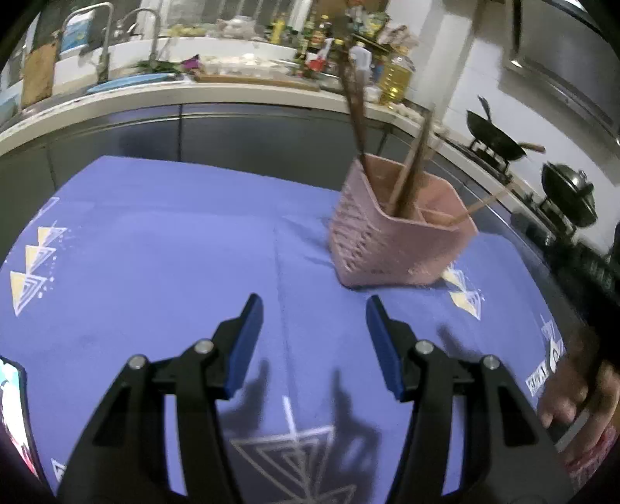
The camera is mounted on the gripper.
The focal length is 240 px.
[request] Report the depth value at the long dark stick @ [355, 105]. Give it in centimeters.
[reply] 18.9 cm from the camera.
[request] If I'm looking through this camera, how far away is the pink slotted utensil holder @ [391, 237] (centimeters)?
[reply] Around 21.4 cm.
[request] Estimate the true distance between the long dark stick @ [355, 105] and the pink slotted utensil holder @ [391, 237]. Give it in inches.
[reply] roughly 5.0 in
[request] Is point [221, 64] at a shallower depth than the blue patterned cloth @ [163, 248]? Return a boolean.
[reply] False
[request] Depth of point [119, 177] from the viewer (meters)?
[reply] Roughly 0.281 m.
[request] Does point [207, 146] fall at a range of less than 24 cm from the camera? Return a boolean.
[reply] False
